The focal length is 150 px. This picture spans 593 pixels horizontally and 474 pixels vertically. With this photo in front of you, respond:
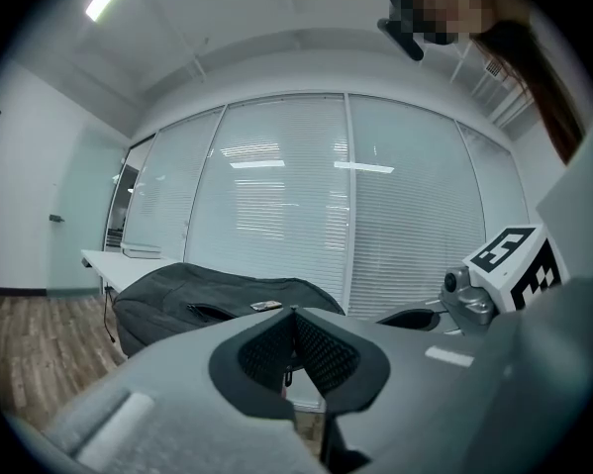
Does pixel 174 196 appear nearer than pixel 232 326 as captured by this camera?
No

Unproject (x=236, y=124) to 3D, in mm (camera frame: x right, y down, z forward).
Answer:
(-522, -985, 1062)

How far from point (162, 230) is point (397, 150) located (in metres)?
1.915

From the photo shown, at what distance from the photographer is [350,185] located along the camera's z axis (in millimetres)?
857

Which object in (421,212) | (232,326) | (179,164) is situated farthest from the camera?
(179,164)

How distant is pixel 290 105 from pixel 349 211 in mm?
1053

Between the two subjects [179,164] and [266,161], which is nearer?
[266,161]

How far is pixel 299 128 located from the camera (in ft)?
3.195

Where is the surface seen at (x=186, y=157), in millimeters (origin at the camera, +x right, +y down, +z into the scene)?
(-1001, -726, 1083)

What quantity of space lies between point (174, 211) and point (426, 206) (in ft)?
6.009

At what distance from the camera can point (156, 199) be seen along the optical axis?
1.069 m

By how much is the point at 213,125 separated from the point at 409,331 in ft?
5.706

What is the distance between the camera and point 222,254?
90.3cm

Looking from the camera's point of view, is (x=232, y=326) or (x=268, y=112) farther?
(x=268, y=112)

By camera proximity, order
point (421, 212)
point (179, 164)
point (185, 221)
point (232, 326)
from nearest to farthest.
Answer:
point (232, 326) < point (421, 212) < point (185, 221) < point (179, 164)

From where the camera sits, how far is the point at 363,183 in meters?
0.855

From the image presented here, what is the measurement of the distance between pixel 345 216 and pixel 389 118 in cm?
94.9

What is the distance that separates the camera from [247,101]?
1.080m

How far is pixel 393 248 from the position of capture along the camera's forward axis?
2.560 ft

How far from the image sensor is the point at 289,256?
85.2 cm

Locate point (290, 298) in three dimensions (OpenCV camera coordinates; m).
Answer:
(-0.016, 0.169, 0.394)

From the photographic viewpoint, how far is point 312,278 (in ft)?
2.688

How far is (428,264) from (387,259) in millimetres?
285
